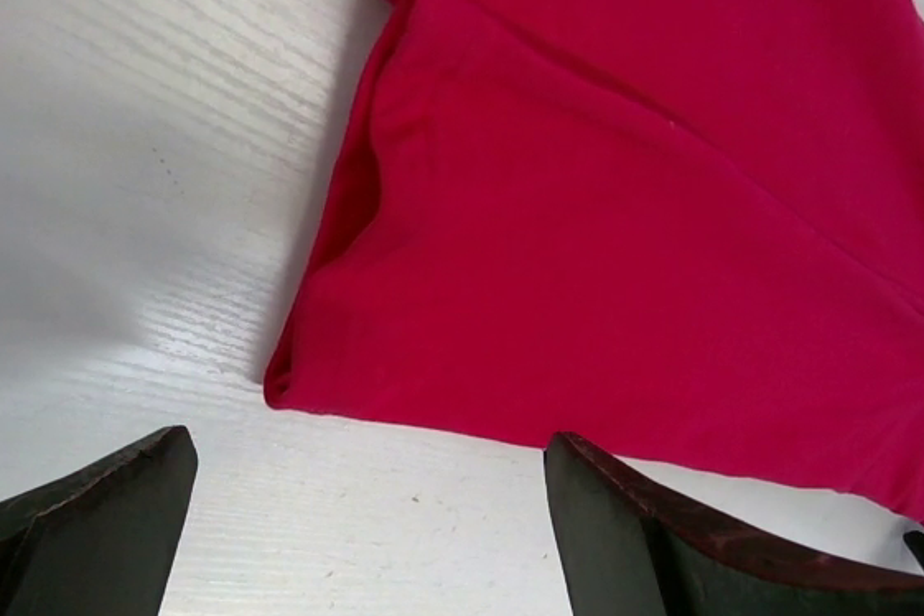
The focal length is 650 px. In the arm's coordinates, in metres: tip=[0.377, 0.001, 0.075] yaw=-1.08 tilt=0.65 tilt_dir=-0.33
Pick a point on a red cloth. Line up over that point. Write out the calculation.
Red cloth: at (626, 208)
Where the gripper would land: (294, 367)
Gap right in the picture ≈ 0.128 m
Gap up in the picture ≈ 0.031 m
Picture right, in the arm's axes = (cos(yaw), sin(yaw)) = (cos(-1.08), sin(-1.08)) = (0.471, -0.882)
Picture up, in the arm's axes = (-sin(yaw), cos(yaw)) = (0.882, 0.471)
Move = gap right × picture right + gap up × picture up = 0.128 × (0.471, -0.882) + 0.031 × (0.882, 0.471) = (0.088, -0.098) m
Target = tip + move = (0.377, 0.001) + (0.088, -0.098) = (0.465, -0.097) m
Distance to move = √(0.088² + (-0.098)²) = 0.132 m
Lined up before moving (within 0.02 m)? 0.132 ≥ 0.02, so no
